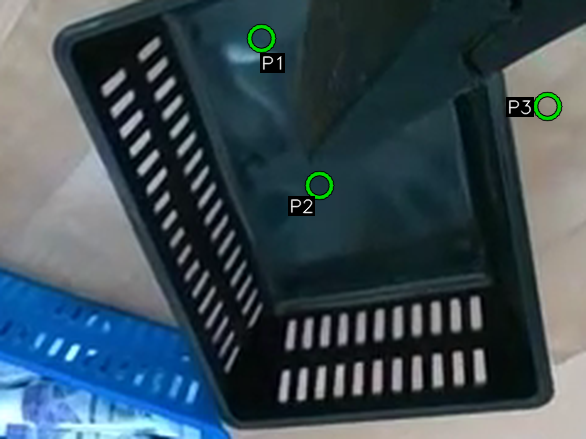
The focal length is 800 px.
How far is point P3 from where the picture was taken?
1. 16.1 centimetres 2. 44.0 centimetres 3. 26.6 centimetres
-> 3.
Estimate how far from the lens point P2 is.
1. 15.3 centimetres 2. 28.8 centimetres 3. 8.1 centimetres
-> 2.
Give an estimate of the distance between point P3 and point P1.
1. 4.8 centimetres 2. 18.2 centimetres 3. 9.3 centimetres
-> 3.
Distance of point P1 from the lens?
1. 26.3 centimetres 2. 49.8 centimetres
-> 1.
